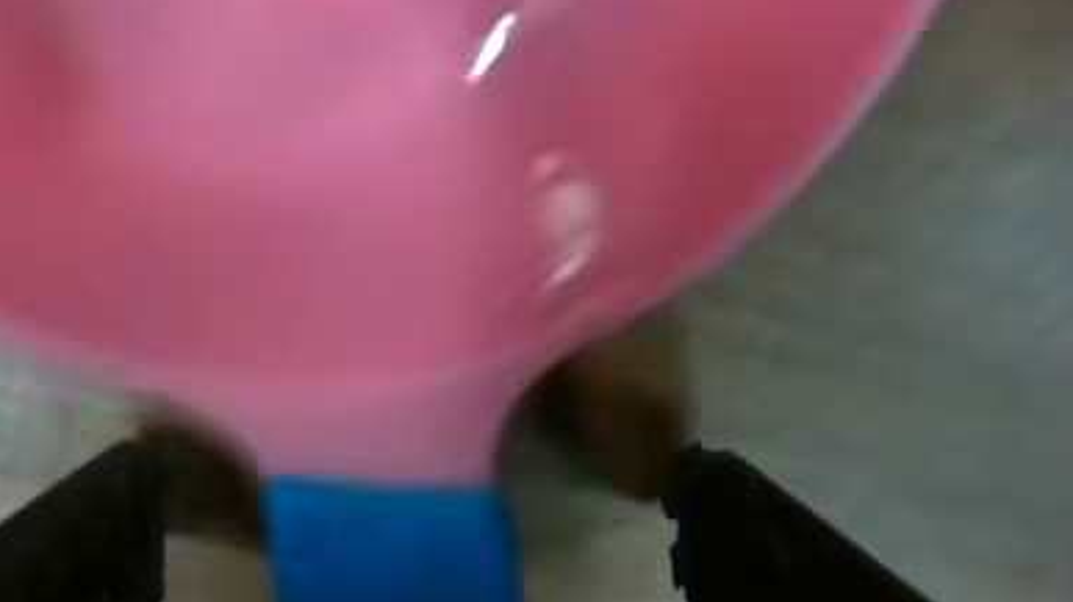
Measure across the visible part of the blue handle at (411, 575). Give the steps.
True span ~ 2.4 cm
Endpoints: (275, 575), (519, 575)
Span in the image = 519 - 275 = 244 px
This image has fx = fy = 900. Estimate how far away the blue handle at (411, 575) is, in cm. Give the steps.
Depth = focal length * true span / span in the image = 900 * 2.4 / 244 = 8.9 cm
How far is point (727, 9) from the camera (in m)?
0.083
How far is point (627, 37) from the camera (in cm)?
8.5
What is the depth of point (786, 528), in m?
0.076
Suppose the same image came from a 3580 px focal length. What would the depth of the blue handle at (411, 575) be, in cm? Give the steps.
Depth = focal length * true span / span in the image = 3580 * 2.4 / 244 = 35.2 cm
